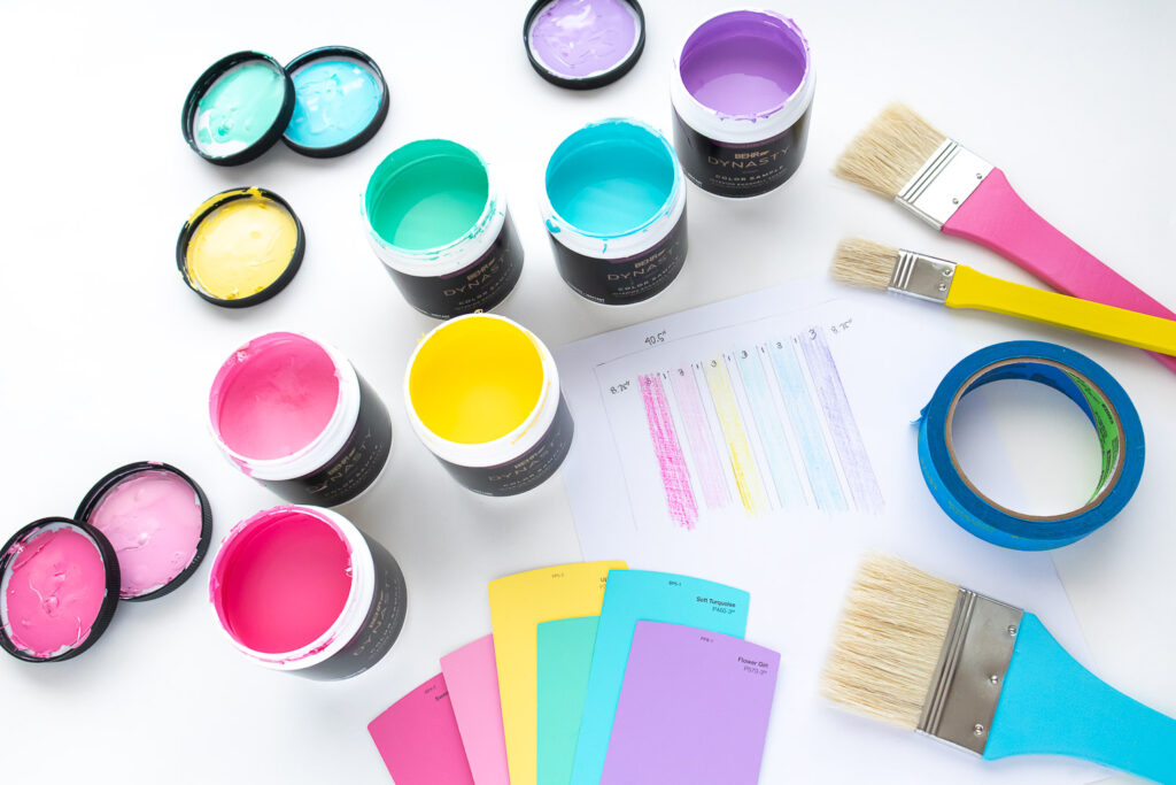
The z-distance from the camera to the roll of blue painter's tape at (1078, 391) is 61 centimeters.
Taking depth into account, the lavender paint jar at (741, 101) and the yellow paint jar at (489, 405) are 19 centimeters apart.
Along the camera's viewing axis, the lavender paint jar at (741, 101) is 65 centimeters out.
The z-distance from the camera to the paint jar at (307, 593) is 60 centimeters.
